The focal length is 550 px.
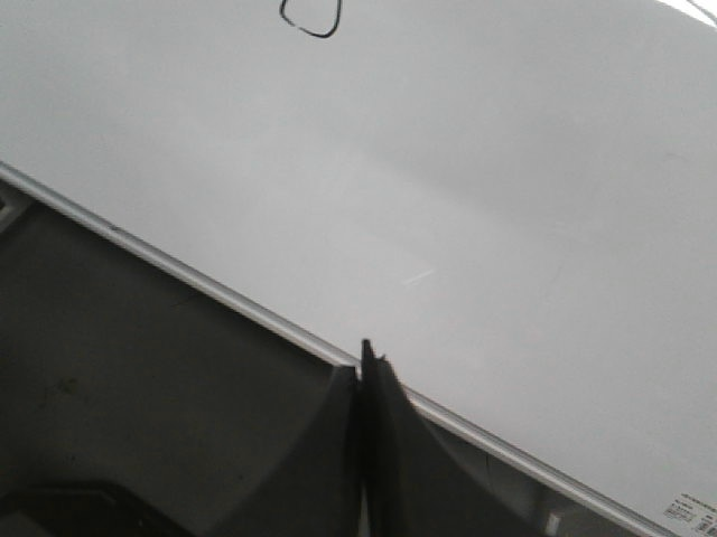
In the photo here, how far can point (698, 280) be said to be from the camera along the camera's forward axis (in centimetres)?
33.6

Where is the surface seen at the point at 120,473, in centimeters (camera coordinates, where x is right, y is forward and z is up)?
(-43.8, 103.9, -40.8)

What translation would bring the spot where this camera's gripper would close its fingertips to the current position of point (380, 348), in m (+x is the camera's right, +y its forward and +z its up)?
(0.017, 0.331, -0.044)

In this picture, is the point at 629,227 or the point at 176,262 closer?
the point at 629,227

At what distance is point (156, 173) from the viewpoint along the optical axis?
460 mm

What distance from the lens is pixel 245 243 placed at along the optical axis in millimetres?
454

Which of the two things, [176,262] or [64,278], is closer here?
[176,262]

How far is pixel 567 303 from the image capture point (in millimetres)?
374

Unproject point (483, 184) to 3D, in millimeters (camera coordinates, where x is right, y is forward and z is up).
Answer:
(84, 362, 47)

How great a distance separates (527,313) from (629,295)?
0.065 m

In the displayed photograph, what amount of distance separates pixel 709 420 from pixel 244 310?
1.163 ft

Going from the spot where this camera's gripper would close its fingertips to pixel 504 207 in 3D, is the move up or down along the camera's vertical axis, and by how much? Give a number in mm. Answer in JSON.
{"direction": "up", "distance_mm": 64}

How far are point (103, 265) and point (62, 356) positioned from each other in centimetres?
20.9

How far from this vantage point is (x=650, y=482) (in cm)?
40.8

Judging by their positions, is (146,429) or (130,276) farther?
(130,276)

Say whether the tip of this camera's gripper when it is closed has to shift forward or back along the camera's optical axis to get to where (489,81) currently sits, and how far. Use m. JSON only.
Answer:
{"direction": "forward", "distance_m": 0.219}

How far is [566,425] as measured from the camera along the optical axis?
41.4 cm

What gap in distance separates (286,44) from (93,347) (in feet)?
3.202

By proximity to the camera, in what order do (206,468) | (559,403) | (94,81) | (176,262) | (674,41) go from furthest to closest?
(206,468) > (176,262) > (94,81) > (559,403) > (674,41)

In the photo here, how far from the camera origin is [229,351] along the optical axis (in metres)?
1.163

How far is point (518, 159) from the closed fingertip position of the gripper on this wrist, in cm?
26.8

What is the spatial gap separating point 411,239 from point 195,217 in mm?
187

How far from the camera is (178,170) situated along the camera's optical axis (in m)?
0.450

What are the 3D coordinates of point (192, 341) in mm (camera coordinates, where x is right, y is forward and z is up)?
(-344, 1168, -182)

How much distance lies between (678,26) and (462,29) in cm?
11.3

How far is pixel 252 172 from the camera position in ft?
1.398

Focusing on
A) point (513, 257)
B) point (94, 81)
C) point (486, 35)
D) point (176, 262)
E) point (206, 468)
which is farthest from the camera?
point (206, 468)
